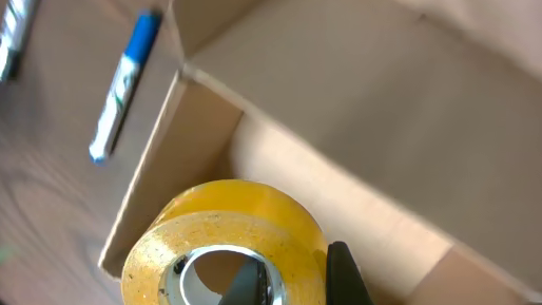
camera proximity pixel (263, 293) vs pixel (492, 230):
pixel (263, 293)
camera proximity pixel (127, 246) vs pixel (68, 15):
pixel (127, 246)
camera proximity pixel (323, 149) vs pixel (478, 268):
pixel (323, 149)
depth reading for pixel (13, 197):
38.8 cm
pixel (263, 293) ↔ pixel (127, 246) distance:
18.7 cm
